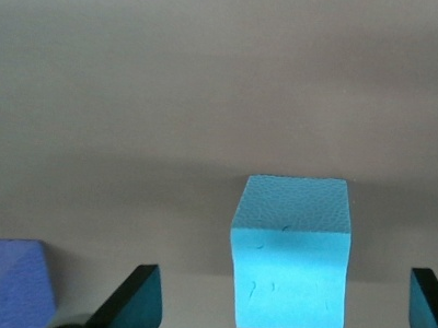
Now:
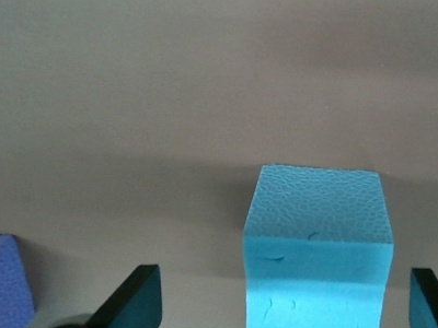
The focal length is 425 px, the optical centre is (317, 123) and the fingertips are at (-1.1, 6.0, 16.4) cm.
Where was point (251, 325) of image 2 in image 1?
[239, 305]
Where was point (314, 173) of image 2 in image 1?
[292, 181]
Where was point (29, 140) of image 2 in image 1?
[55, 158]
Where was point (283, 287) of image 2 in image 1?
[264, 271]
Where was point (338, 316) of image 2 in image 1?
[310, 296]
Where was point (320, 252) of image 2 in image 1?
[292, 240]
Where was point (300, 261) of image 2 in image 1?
[277, 249]
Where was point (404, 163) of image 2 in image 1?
[367, 171]
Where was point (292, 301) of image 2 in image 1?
[272, 283]
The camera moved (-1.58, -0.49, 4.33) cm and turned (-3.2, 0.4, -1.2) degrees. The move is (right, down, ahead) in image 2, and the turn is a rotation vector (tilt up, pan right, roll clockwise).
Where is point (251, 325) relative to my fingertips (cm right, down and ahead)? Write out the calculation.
Match in image 1: (239, 305)
Lens distortion: small
With the camera's turn undone = (239, 305) rotated by (3.2, -0.4, 1.2) degrees = (234, 276)
Disparity in y = 276 - 325 = -49 px
Pixels from centre = 276 - 123 = 153 px
Depth = (focal length · move down - pixels from centre · move ahead) / disparity = (425 · (-0.49) - 153 · 4.33) / (-49) = (-208.25 - 662.49) / (-49) = -870.74 / (-49) = 17.8 cm
Right of the camera = (x - centre x) · depth / focal length = (251 - 317) · 17.8 / 425 = -2.8 cm
Down from the camera = (y - centre y) · depth / focal length = (325 - 123) · 17.8 / 425 = 8.5 cm
From the fingertips = (right, down, depth) - fingertips = (-2.8, 8.5, 17.8) - (-1.1, 6.0, 16.4) = (-1.7, 2.5, 1.4) cm
Between the fingers? no
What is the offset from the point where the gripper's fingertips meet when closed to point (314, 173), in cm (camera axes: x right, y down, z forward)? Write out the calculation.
Match in image 1: (292, 181)
Lens distortion: small
With the camera's turn undone = (292, 181) rotated by (3.2, -0.4, 1.2) degrees = (288, 156)
Disparity in x = 288 - 314 = -26 px
Pixels from centre = 288 - 317 = -29 px
Depth = (focal length · move right - pixels from centre · move ahead) / disparity = (425 · (-1.58) - (-29) · 4.33) / (-26) = (-671.5 - (-125.57)) / (-26) = -545.93 / (-26) = 21.0 cm
Right of the camera = (x - centre x) · depth / focal length = (314 - 317) · 21.0 / 425 = -0.1 cm
Down from the camera = (y - centre y) · depth / focal length = (173 - 123) · 21.0 / 425 = 2.5 cm
From the fingertips = (right, down, depth) - fingertips = (-0.1, 2.5, 21.0) - (-1.1, 6.0, 16.4) = (1.0, -3.5, 4.6) cm
Between the fingers? no
